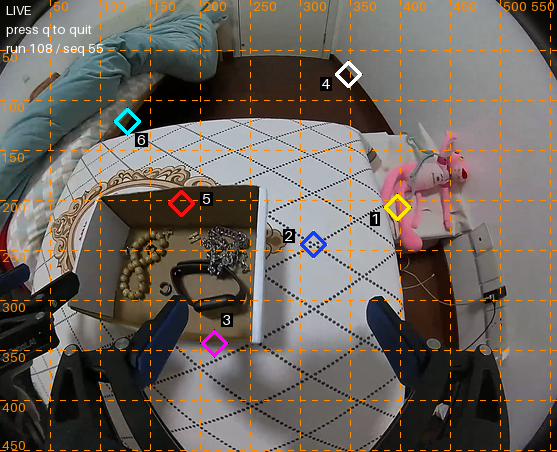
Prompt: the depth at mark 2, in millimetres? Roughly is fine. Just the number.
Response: 227

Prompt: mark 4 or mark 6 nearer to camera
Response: mark 6

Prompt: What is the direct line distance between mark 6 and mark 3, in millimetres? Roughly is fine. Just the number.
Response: 713

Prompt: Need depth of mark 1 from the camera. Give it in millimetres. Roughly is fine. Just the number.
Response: 530

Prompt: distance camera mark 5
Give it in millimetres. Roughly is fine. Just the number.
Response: 188

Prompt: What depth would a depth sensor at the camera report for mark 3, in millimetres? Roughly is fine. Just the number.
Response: 180

